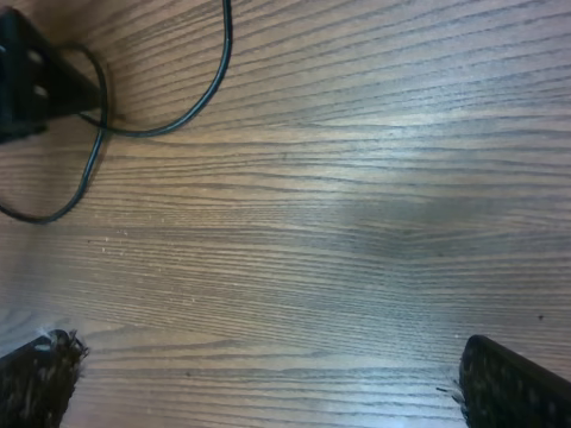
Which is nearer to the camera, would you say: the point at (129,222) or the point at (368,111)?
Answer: The point at (368,111)
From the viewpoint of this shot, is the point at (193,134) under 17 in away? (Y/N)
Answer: Y
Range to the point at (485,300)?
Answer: 9.5 in
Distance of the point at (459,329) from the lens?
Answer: 9.8 in
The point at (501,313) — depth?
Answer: 9.4 in
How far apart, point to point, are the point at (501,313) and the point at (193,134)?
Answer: 9.5 in
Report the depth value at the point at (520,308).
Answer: 9.2 in
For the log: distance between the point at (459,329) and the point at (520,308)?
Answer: 1.5 in
